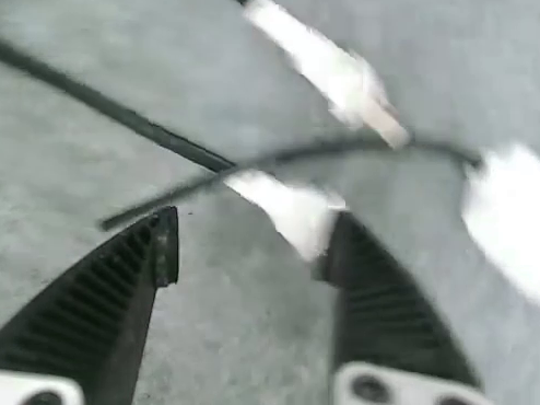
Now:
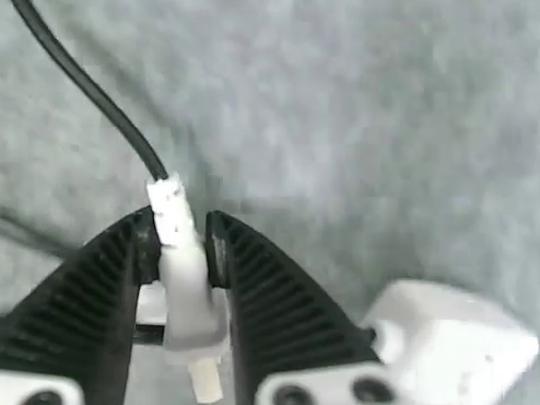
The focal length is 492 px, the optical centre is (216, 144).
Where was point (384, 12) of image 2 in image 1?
out of view
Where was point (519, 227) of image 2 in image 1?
out of view
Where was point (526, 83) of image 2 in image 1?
out of view
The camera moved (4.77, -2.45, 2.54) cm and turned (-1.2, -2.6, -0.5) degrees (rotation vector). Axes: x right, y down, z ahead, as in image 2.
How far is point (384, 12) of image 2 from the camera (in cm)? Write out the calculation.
In image 1: out of view, so can't triangulate
Depth by eye ≈ 11.7 cm
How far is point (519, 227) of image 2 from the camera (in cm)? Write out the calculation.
In image 1: out of view, so can't triangulate
Depth by eye ≈ 14.9 cm
